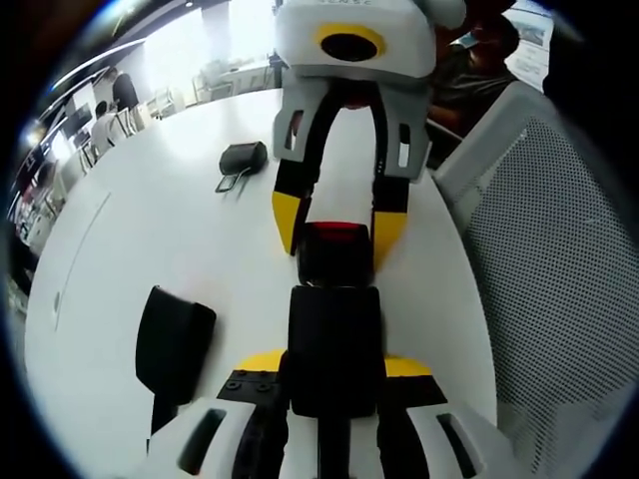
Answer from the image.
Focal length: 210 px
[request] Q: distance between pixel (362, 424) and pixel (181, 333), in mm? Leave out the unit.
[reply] 123
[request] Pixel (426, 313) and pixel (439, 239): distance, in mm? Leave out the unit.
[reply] 75
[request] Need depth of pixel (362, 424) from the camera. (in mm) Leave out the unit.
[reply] 98
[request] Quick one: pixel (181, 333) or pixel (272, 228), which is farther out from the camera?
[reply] pixel (272, 228)
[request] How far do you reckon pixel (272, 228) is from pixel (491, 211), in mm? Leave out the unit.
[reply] 219
